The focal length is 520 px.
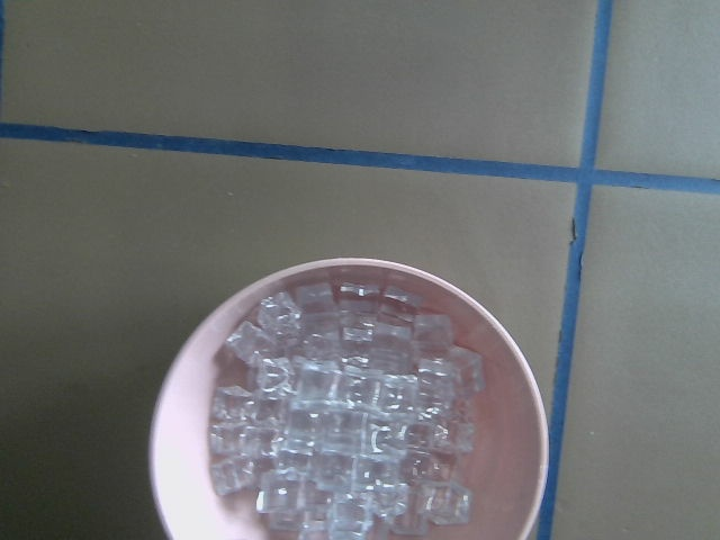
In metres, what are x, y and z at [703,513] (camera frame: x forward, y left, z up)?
(0.366, -0.242, -0.174)

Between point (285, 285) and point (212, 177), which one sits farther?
point (212, 177)

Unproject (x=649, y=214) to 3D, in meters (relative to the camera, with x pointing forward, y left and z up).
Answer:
(0.354, -0.197, 0.037)

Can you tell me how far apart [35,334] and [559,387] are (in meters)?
0.366

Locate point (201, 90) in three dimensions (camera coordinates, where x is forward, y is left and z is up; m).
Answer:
(0.351, 0.107, 0.120)

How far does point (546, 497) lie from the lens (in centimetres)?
36.6

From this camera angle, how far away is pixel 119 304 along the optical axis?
14.15 inches

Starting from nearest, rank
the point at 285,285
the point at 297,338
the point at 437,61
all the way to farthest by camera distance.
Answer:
the point at 285,285 < the point at 297,338 < the point at 437,61

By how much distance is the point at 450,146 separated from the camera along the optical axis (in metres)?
0.352

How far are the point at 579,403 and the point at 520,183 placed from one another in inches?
6.21

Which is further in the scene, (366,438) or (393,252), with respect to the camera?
(393,252)

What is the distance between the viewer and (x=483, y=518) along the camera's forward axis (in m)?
0.301

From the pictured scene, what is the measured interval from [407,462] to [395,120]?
0.220 m

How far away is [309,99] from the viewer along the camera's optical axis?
13.81 inches

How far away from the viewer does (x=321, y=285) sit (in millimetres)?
307

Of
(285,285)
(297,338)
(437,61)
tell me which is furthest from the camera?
(437,61)

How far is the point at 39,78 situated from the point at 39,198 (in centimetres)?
8.1

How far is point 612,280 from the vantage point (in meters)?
0.357

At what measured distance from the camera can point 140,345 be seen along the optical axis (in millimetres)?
361

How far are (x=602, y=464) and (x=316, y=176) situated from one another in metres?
0.282

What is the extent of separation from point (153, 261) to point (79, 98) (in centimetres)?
12.0

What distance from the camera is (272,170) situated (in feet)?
1.160

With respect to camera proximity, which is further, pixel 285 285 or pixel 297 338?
pixel 297 338
